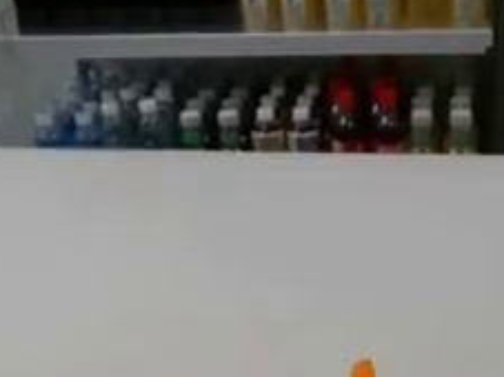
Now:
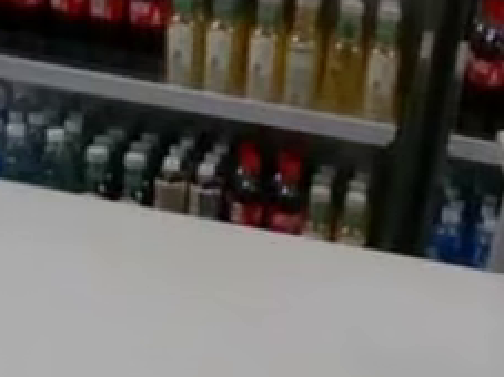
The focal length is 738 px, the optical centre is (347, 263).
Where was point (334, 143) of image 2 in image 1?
[428, 60]
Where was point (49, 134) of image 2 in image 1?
[142, 106]
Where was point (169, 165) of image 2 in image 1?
[263, 115]
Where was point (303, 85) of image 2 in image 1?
[385, 4]
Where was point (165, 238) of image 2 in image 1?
[260, 178]
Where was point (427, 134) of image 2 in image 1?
out of view
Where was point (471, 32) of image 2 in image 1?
out of view
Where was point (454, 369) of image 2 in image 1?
out of view
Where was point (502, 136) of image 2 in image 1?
out of view
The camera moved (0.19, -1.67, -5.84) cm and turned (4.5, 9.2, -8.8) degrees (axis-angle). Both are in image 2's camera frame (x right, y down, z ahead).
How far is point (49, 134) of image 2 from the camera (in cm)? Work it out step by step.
Same point in image 1: (142, 106)
Lens distortion: small
Without the rotation = (142, 106) rotated by (-4.5, -9.2, 8.8) degrees = (36, 119)
Parallax in y = 119 - 134 = -15 px
Pixels from centre = 119 - 263 = -144 px
Depth = (focal length * move down - pixels from centre * move ahead) / parallax = (738 * (-1.67) - (-144) * (-5.84)) / (-15) = (-1232.46 - 840.96) / (-15) = -2073.42 / (-15) = 138.2 cm
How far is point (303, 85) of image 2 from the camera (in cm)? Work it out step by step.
Same point in image 1: (385, 4)
Lens distortion: small
Without the rotation = (385, 4) rotated by (-4.5, -9.2, 8.8) degrees = (301, 67)
Parallax in y = 67 - 85 = -18 px
Pixels from centre = 67 - 263 = -196 px
Depth = (focal length * move down - pixels from centre * move ahead) / parallax = (738 * (-1.67) - (-196) * (-5.84)) / (-18) = (-1232.46 - 1144.64) / (-18) = -2377.1 / (-18) = 132.1 cm
